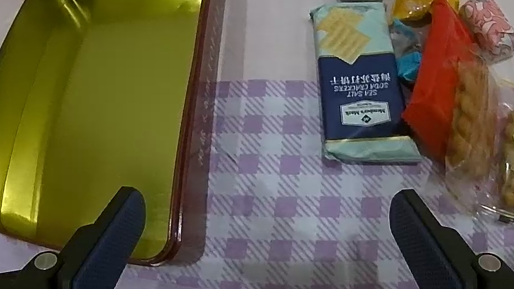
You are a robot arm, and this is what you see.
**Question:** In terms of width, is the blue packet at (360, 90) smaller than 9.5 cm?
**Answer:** Yes

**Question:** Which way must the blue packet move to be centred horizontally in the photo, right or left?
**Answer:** Left

